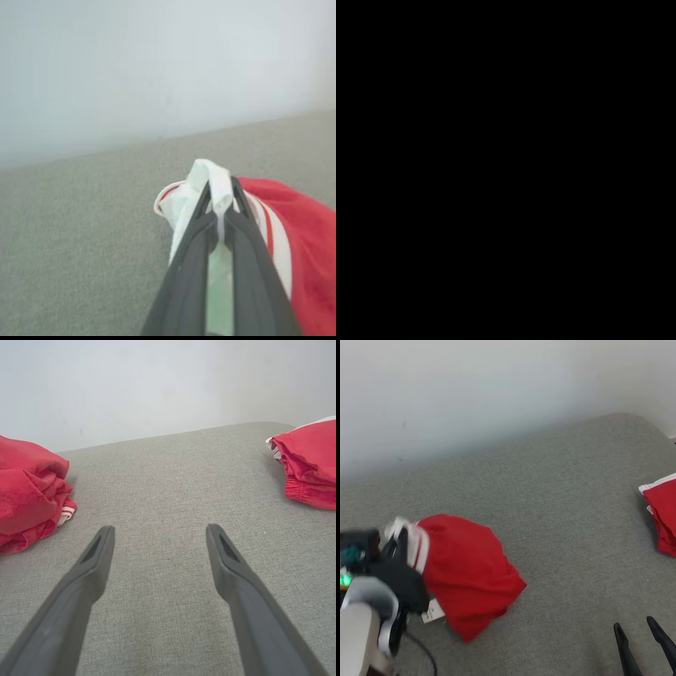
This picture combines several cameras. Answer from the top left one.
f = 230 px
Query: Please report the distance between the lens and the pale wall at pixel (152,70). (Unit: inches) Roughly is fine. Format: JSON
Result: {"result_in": 17}
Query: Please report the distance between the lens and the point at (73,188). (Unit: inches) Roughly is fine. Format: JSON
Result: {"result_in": 11}
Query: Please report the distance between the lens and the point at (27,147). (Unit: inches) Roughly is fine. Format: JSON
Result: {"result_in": 19}
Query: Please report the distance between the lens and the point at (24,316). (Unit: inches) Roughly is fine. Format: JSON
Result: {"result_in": 7}
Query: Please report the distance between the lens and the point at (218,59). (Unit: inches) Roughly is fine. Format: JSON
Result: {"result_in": 18}
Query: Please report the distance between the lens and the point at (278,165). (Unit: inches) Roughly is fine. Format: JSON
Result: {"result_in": 11}
